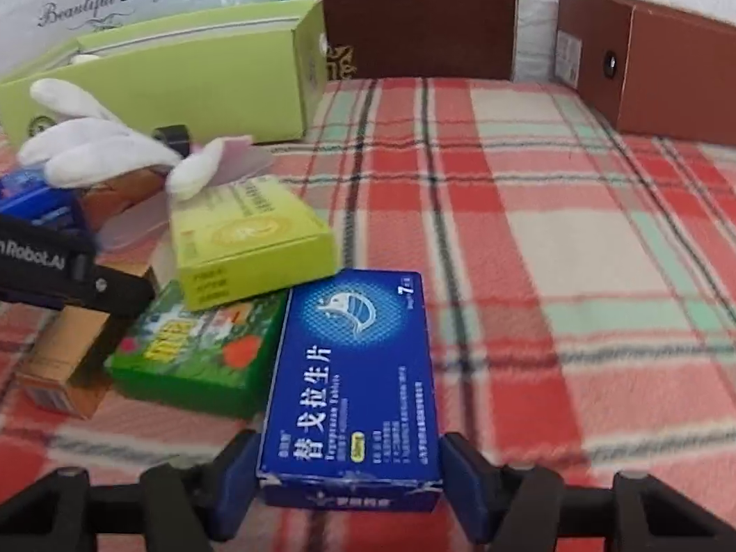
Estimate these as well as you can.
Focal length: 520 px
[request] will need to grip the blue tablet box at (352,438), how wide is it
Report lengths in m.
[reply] I'd say 0.048m.
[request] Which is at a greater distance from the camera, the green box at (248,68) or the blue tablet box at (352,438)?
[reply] The green box, it's more distant.
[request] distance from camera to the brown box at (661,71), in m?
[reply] I'd say 0.327m.
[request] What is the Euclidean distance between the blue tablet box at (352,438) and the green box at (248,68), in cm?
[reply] 29.8cm or so.
